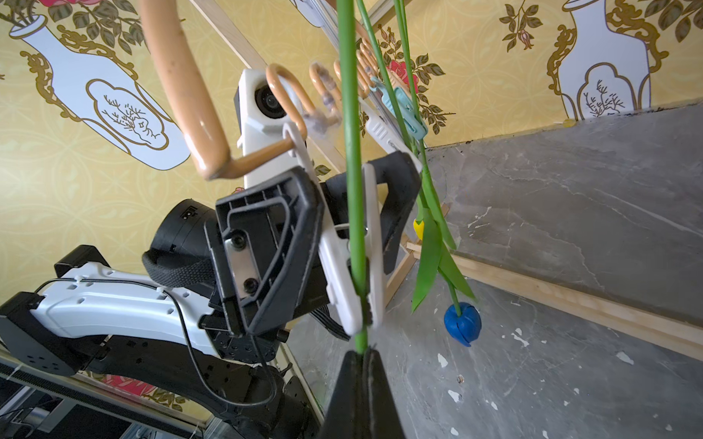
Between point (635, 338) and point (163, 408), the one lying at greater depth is point (163, 408).
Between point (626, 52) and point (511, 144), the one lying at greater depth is point (511, 144).
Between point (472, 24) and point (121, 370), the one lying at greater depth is point (472, 24).
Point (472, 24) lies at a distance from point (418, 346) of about 61.9 centimetres.
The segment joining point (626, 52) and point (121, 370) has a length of 88.2 centimetres.
